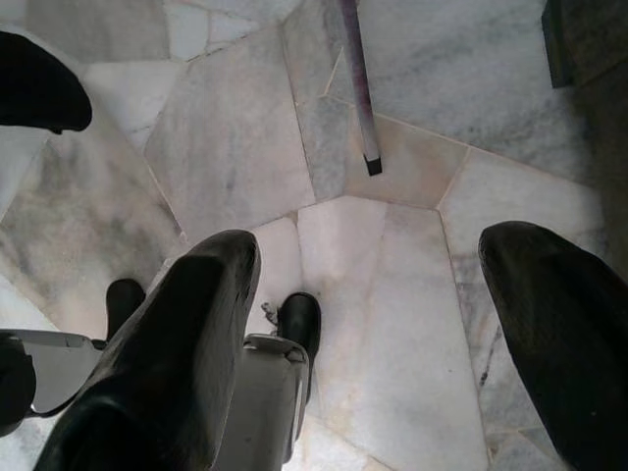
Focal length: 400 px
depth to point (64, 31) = 67.5 centimetres
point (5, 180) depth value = 68.5 centimetres
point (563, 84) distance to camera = 60.2 centimetres
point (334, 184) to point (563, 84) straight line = 37.9 centimetres
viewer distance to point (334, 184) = 63.6 centimetres
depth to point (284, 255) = 64.4 centimetres
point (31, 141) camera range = 67.9 centimetres
